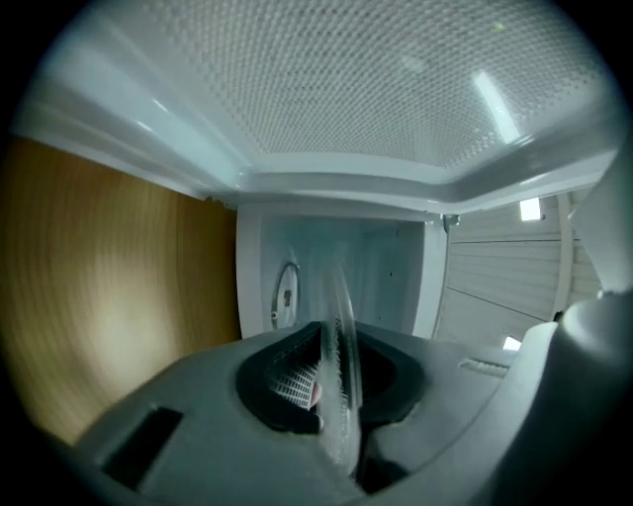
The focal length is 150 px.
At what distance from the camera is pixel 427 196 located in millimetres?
91

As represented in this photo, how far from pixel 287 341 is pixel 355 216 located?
0.112 metres

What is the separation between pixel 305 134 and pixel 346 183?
4.6cm

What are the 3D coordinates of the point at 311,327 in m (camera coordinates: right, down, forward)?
(-0.005, 0.052, 0.098)

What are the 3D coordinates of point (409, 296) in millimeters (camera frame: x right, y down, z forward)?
(114, 55, 165)

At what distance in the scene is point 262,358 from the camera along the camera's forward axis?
2.38 inches

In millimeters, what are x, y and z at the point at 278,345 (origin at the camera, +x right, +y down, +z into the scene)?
(-22, 51, 72)

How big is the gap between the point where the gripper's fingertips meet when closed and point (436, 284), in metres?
0.131

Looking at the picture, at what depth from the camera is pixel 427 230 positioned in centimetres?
13.8

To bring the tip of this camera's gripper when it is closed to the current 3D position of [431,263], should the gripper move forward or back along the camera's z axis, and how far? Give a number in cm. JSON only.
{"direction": "forward", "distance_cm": 3.1}

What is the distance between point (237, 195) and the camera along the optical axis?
10.3 cm

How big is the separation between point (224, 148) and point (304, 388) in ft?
0.501

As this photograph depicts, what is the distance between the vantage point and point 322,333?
103 mm

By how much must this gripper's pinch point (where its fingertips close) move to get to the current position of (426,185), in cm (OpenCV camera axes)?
(6.9, -10.1, -2.3)

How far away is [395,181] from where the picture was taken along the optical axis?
0.089 m

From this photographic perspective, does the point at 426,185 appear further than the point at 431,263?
No

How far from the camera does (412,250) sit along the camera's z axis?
16.4 cm

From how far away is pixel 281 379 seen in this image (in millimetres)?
63

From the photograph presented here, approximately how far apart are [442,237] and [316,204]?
0.464 ft

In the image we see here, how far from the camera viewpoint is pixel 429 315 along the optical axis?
0.145m

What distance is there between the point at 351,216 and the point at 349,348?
0.345ft

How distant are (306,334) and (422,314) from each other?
14.1 cm
